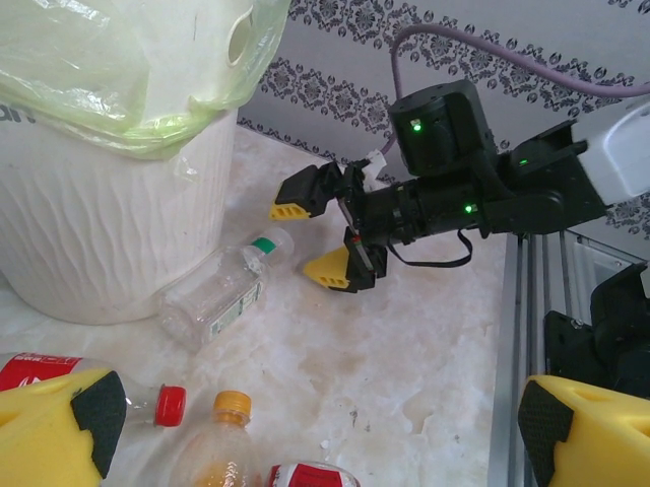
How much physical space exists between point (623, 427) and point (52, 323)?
17.17 inches

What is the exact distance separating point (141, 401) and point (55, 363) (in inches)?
2.80

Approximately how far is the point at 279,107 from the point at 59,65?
1.850 ft

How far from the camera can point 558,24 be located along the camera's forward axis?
1.647 feet

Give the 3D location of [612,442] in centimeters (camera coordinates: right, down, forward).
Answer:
(4.9, 3.2, 6.5)

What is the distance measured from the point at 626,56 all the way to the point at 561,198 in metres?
0.35

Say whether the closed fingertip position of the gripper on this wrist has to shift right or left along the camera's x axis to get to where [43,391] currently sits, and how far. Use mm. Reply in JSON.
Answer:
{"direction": "left", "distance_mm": 56}

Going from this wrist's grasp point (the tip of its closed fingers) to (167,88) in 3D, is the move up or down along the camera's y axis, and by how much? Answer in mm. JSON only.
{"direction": "up", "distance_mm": 129}

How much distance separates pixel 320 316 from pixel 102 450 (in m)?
0.36

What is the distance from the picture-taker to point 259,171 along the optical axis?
611mm

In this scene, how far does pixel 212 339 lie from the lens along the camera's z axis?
1.233ft

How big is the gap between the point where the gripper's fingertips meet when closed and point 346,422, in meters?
0.30

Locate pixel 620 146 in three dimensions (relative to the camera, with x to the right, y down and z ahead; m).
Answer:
(0.199, -0.066, 0.261)

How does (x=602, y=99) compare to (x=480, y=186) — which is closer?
(x=480, y=186)

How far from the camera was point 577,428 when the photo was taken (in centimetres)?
7.4

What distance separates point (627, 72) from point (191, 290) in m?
0.59

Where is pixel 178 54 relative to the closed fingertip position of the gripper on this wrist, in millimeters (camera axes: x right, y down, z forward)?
(-82, -146, 136)

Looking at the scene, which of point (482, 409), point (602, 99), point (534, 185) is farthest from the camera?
point (602, 99)

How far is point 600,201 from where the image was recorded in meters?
0.28

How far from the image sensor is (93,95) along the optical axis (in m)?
0.21

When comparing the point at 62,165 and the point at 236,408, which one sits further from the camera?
the point at 236,408

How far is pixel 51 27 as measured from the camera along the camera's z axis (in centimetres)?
18.4

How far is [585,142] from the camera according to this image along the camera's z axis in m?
0.27

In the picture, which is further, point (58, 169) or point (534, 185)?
point (534, 185)

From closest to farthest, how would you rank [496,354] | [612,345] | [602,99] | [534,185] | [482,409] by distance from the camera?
[534,185], [612,345], [482,409], [496,354], [602,99]

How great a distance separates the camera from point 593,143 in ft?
0.88

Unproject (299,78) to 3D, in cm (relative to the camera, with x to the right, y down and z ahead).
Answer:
(-3.3, -28.9, 68.3)
